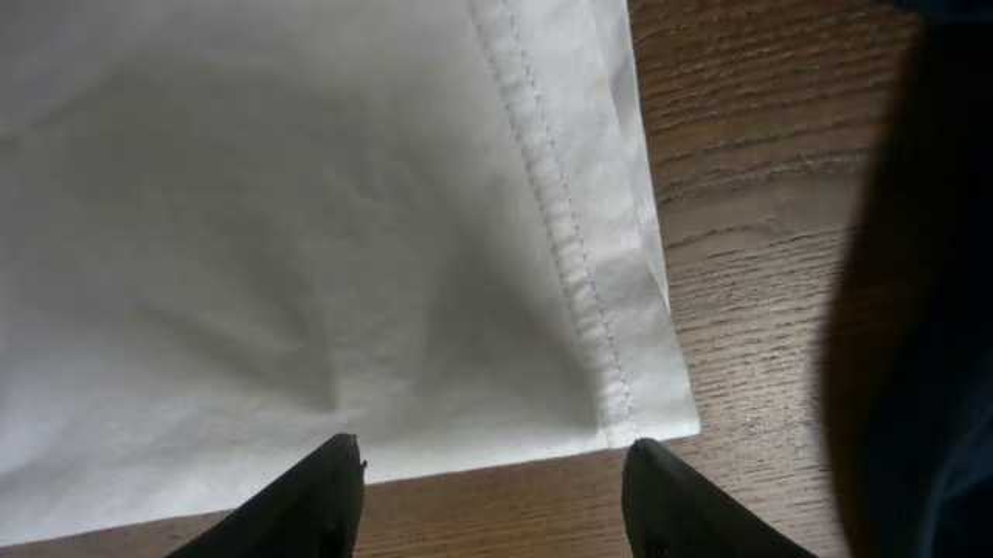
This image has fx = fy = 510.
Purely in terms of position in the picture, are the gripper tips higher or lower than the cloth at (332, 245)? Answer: lower
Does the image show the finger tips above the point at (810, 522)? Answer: yes
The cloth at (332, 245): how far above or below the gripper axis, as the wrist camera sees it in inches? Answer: 1.2 up
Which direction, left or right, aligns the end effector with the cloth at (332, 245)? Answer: left
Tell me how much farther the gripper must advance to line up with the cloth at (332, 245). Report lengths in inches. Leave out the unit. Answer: 1.4
